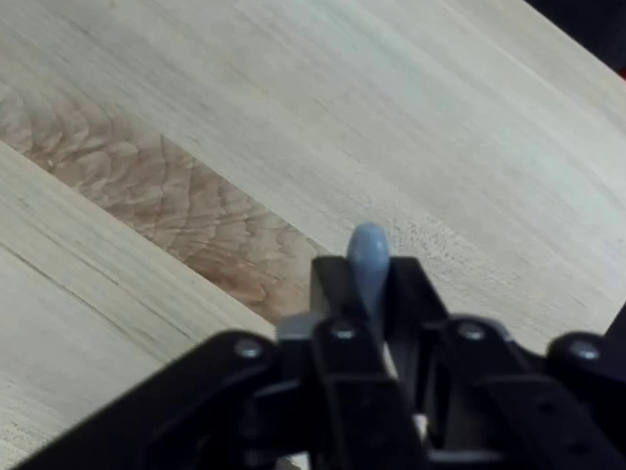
### Please report the distance between the lens and the spot at (161, 223). Use inches.
11.9 inches

### How far apart, point to point, are the spot at (241, 7) and the spot at (116, 60) in inches?
2.4 inches

### Would you say the spot at (434, 95) lies more than 8.2 inches from where the camera is?
Yes

### how far away is the spot at (118, 314) from the camera in this shot
Use inches.
11.8 inches

